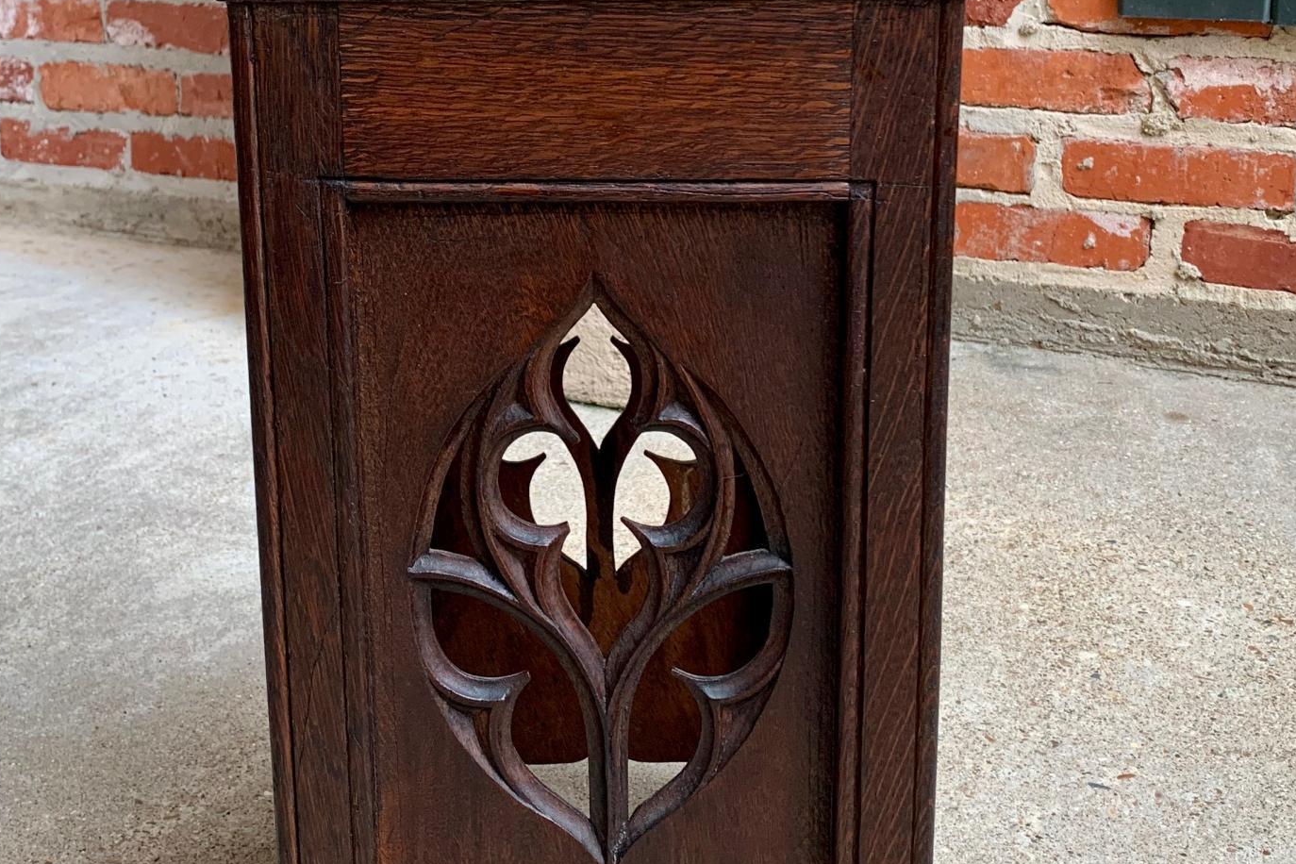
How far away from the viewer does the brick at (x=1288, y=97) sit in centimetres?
171.9 centimeters
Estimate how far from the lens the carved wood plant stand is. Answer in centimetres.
86.4 centimeters
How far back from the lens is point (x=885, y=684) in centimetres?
86.5 centimeters
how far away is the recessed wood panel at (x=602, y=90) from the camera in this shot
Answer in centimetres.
82.1 centimeters
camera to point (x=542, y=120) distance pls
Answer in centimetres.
82.4 centimeters
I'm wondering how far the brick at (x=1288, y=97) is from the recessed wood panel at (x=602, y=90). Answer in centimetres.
105.3 centimeters
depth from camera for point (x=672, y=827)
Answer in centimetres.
89.5 centimeters
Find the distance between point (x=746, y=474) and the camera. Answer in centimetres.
87.1 centimeters
